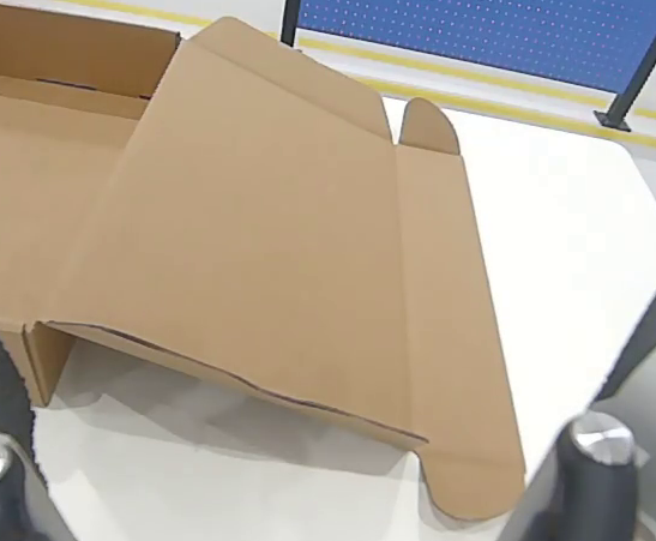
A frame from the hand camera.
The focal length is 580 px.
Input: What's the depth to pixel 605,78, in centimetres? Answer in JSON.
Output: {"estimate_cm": 246.6}
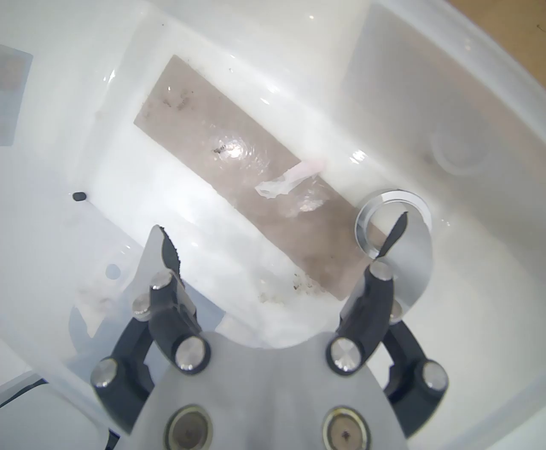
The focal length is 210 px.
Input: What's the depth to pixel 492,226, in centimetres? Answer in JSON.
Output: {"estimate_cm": 13.7}
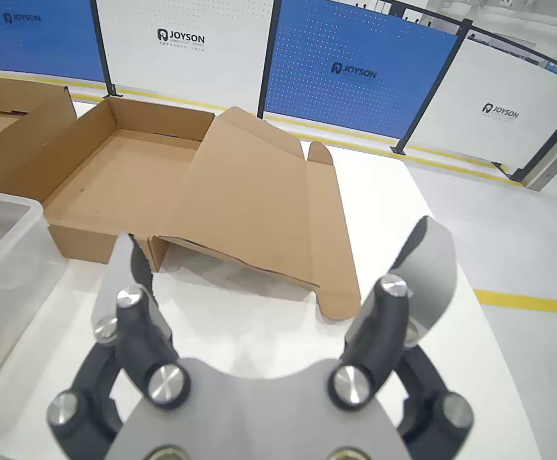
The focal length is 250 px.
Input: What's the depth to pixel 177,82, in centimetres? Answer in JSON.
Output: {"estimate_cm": 214.1}
